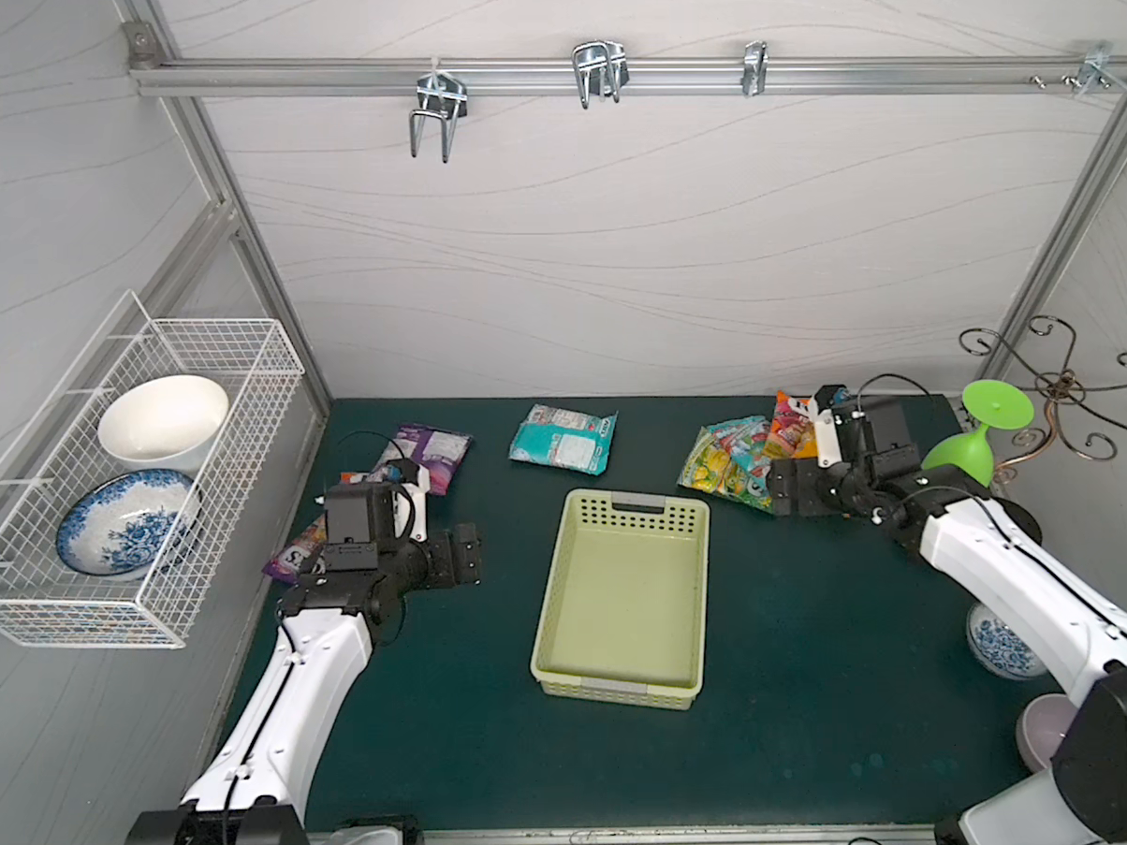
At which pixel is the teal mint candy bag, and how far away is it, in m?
(580, 442), 1.156 m
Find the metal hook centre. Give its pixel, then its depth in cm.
(600, 65), 78.4 cm
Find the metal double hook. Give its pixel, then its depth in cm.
(440, 94), 80.5 cm
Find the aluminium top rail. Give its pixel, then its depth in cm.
(1057, 74), 82.2 cm
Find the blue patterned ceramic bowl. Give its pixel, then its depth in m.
(127, 525), 0.666 m
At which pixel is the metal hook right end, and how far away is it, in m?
(1103, 60), 0.791 m
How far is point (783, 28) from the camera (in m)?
0.814
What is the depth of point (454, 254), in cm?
105.1
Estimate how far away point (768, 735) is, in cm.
86.8
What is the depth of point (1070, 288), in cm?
104.4
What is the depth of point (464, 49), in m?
0.819
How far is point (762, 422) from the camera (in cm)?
119.0
